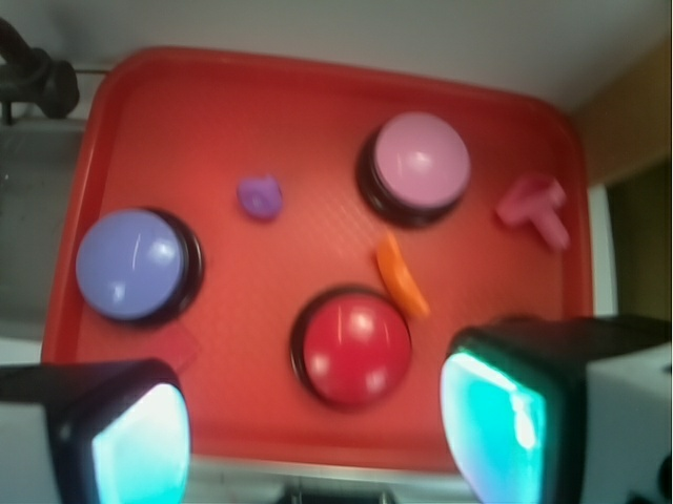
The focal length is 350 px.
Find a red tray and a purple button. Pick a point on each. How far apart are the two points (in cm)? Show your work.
Red tray: at (187, 121), depth ≈ 27.5 cm
Purple button: at (131, 267), depth ≈ 22.1 cm
Gap in the image plane ≈ 11.7 cm
Depth gap = 27.5 - 22.1 = 5.4 cm
Straight-line distance = √(gap in the image plane² + depth gap²) = √(11.7² + 5.4²) = 12.9 cm
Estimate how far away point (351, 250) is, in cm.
26.7
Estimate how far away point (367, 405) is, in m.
0.248
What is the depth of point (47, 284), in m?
0.252
